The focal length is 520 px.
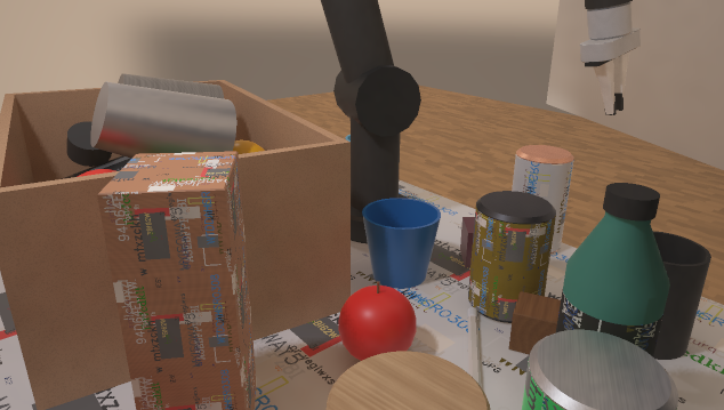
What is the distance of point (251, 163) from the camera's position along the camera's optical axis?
1.366 feet

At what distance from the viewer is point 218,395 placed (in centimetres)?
33.4

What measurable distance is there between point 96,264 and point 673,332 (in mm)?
460

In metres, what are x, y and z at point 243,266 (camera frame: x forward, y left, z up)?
(0.361, 0.080, -0.041)

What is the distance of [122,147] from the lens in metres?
0.489

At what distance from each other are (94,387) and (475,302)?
331mm

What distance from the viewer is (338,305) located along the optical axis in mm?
511

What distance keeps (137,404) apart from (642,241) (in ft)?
1.046

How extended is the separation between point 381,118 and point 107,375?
36.3 centimetres

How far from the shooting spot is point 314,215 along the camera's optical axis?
1.516 feet

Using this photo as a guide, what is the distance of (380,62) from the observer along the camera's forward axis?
1.915 ft

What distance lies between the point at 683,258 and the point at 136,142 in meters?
0.510

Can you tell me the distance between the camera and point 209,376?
0.328 m

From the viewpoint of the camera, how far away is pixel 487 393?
410 mm

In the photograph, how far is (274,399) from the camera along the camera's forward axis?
40.8 centimetres

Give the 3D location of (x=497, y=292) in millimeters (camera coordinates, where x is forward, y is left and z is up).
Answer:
(484, -127, -82)

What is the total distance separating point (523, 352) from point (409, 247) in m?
0.146

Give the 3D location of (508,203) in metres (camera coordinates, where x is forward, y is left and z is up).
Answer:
(0.482, -0.138, 0.001)
